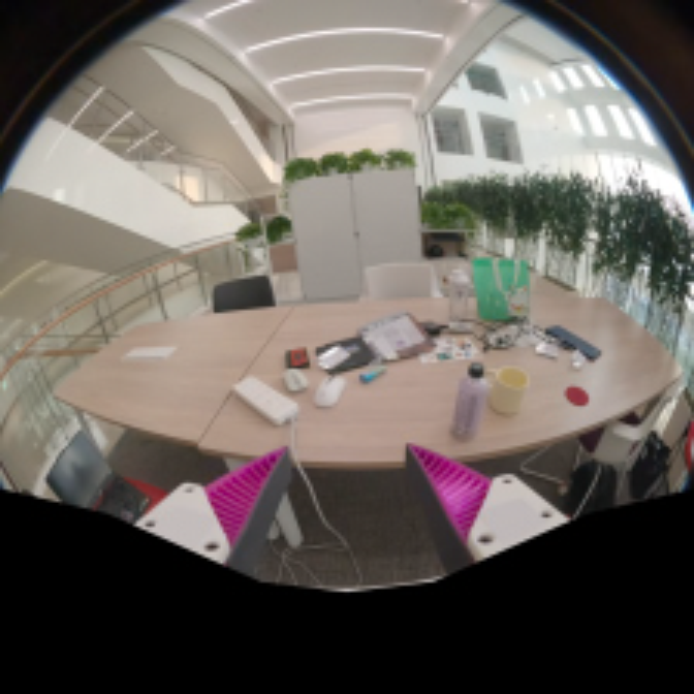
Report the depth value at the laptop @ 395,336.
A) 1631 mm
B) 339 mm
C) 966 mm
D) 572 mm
C) 966 mm
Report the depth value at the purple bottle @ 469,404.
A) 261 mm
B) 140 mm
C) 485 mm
C) 485 mm
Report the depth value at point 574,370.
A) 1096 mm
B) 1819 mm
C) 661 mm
C) 661 mm
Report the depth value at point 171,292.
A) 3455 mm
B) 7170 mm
A) 3455 mm
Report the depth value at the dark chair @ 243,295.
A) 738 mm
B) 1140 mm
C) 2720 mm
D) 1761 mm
D) 1761 mm
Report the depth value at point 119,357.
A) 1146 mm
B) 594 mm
A) 1146 mm
